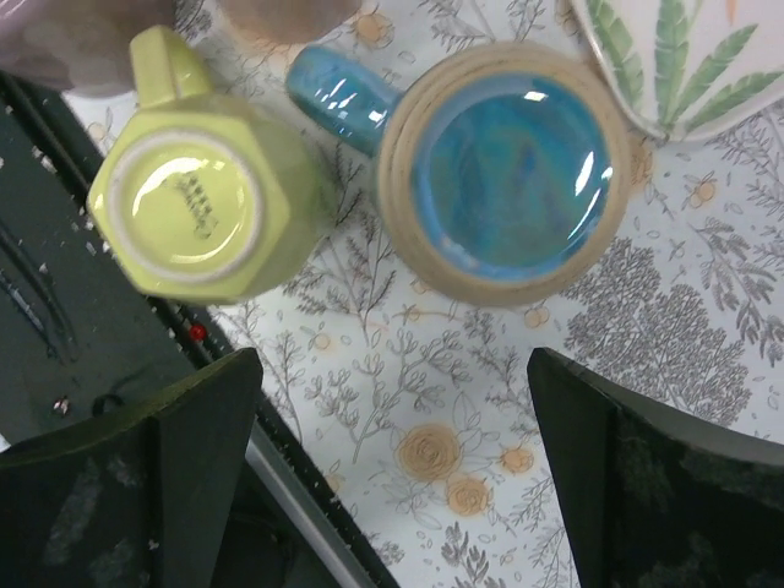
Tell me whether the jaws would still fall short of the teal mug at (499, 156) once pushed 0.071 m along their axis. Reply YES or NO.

NO.

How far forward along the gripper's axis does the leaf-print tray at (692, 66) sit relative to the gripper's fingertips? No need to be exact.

17 cm.

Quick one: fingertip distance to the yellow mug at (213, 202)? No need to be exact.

7 cm.

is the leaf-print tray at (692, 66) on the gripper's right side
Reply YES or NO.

YES.

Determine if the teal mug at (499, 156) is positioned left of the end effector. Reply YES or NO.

NO.

